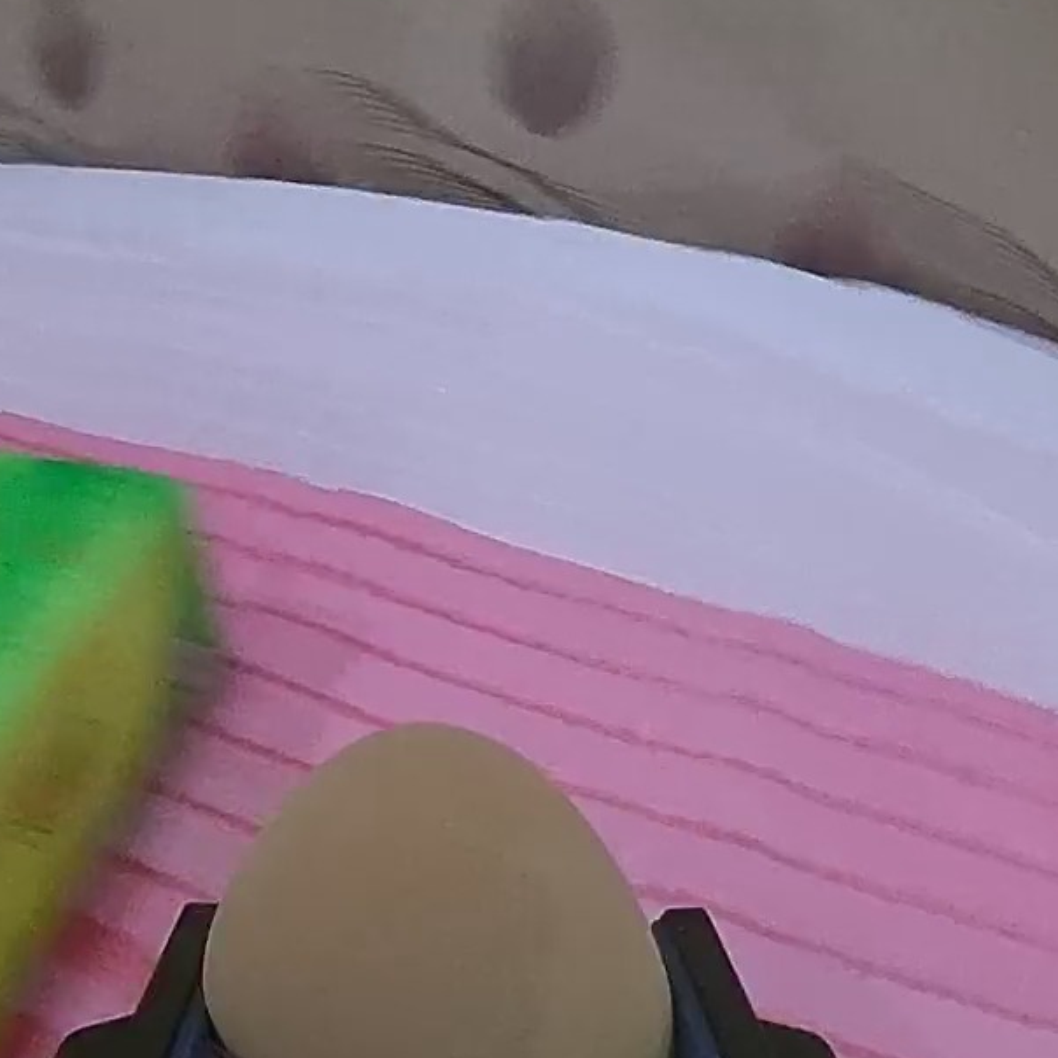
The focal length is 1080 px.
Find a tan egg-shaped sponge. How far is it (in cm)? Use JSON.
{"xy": [435, 967], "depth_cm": 9.0}
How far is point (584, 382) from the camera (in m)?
0.351
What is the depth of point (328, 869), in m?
0.097
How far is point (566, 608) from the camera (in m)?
0.273
